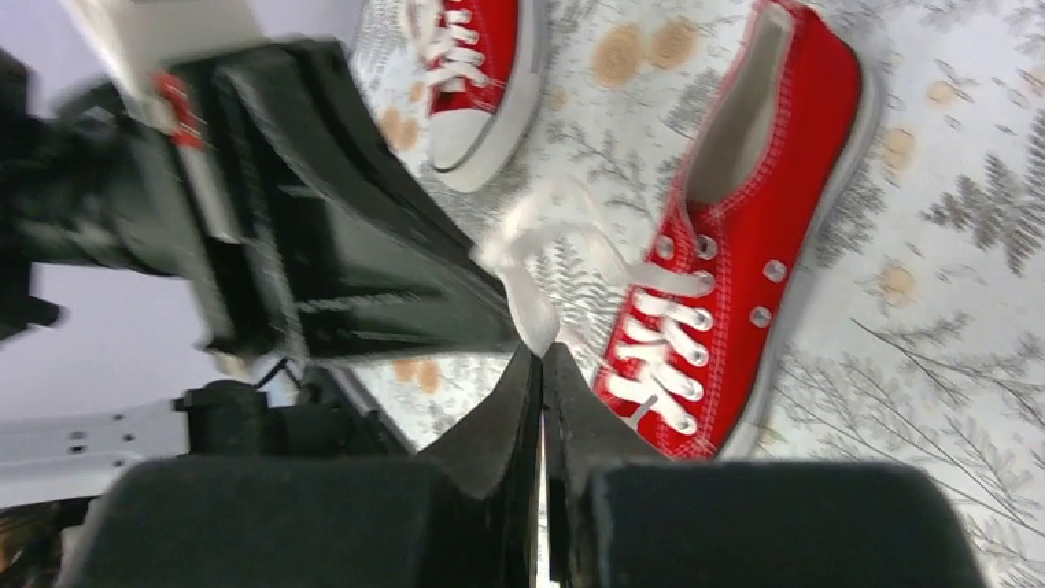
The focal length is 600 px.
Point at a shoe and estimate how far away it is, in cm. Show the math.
Pixel: (475, 18)
Edges: (427, 67), (545, 67)
Size in the image = 545 − 427 = 118 px
True size ≈ 8.6 cm
Distance = focal length × true size ÷ size in the image = 600 × 8.6 ÷ 118 = 43.7 cm
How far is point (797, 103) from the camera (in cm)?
23.2
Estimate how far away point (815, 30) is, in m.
0.227
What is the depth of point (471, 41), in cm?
41.0
